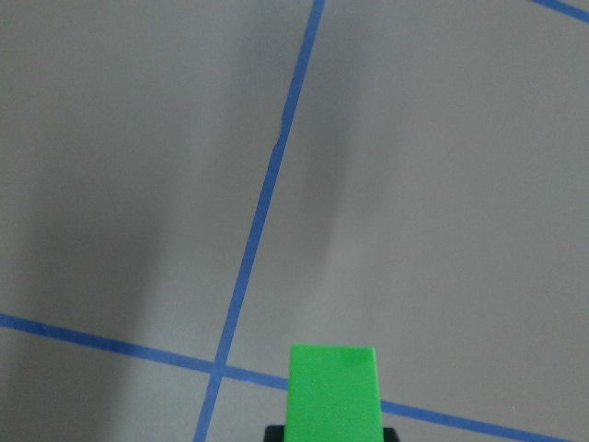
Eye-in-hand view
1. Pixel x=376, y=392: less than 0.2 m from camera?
yep
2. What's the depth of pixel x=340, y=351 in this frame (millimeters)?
approx. 160 mm
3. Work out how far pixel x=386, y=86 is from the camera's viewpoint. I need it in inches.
approx. 15.0 in
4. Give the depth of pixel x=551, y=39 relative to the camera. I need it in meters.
approx. 0.403 m
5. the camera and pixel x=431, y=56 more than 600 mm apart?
nope
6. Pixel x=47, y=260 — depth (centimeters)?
approx. 34.5 cm
